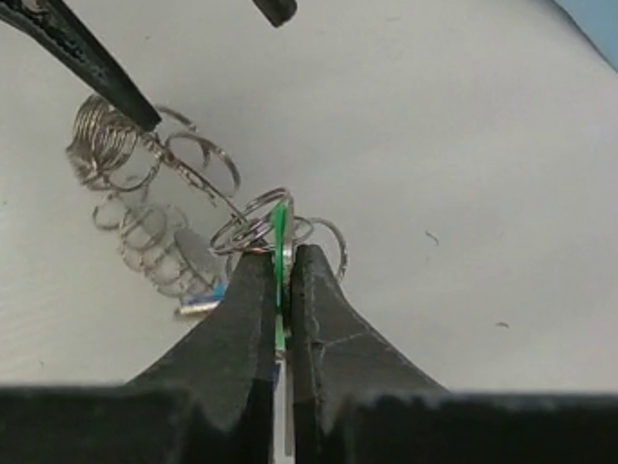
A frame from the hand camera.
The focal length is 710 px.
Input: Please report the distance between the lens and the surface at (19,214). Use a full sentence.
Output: The range from the camera to the surface at (19,214) is 315 mm.
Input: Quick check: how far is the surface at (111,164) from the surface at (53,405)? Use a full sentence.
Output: The straight-line distance between the surface at (111,164) and the surface at (53,405) is 308 mm.
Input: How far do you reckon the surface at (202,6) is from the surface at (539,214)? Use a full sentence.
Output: A string stretched from the surface at (202,6) to the surface at (539,214) would measure 213 mm.
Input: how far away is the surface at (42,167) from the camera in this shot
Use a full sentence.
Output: The surface at (42,167) lies at roughly 321 mm from the camera.
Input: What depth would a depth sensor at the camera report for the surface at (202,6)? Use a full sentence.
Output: The estimated depth of the surface at (202,6) from the camera is 352 mm.
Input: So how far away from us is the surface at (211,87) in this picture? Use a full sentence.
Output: The distance from the camera to the surface at (211,87) comes out to 348 mm.
